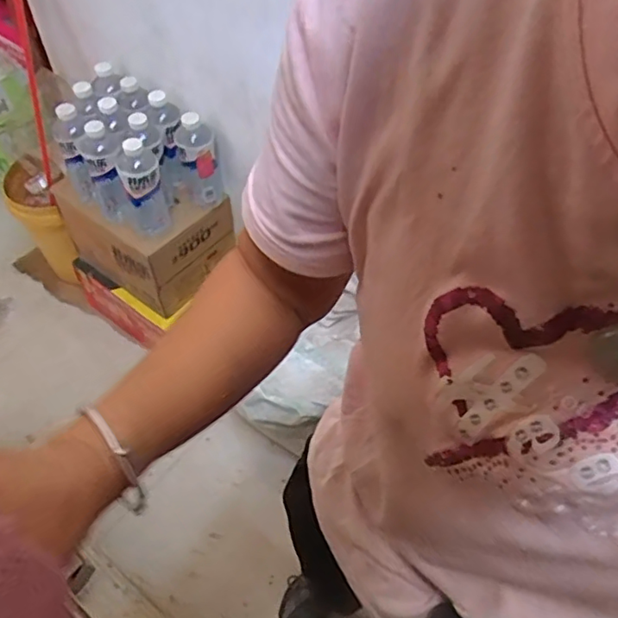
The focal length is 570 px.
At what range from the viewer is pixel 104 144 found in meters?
1.217

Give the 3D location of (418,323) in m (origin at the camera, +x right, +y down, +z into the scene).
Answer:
(0.049, 0.006, 0.256)

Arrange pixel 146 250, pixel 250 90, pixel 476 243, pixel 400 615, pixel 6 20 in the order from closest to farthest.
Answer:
pixel 476 243 < pixel 400 615 < pixel 250 90 < pixel 146 250 < pixel 6 20

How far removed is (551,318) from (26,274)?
1.920 metres

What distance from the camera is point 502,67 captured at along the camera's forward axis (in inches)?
7.93

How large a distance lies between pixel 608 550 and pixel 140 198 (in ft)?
3.786

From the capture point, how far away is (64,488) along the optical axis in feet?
0.816

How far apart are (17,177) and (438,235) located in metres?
1.638

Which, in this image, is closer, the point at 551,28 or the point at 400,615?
the point at 551,28

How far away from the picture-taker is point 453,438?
0.262 metres

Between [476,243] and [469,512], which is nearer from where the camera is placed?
[476,243]

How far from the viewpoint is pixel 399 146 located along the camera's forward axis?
0.240 m

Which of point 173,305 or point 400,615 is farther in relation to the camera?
point 173,305

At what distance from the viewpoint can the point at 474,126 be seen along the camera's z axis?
8.44 inches

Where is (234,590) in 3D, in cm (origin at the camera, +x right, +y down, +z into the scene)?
(-17.5, 65.9, 133.3)

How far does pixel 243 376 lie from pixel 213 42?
34.37 inches

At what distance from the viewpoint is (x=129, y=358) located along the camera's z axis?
1695mm

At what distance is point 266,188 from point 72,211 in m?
1.326

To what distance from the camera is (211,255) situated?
4.826 ft

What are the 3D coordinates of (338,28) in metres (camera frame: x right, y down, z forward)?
(0.013, -0.118, 0.240)

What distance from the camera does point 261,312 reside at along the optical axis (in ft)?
1.237

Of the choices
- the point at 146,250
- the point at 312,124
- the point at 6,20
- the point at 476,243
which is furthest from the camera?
the point at 6,20

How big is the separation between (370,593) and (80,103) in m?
1.199
